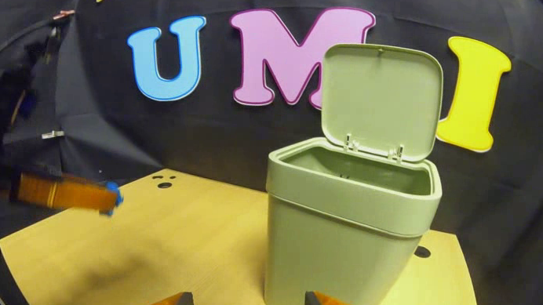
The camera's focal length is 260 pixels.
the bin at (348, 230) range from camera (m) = 0.220
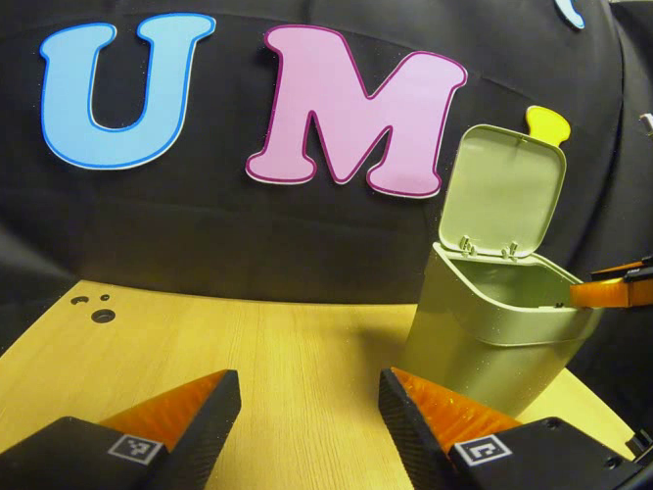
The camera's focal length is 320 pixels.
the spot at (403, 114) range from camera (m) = 0.466
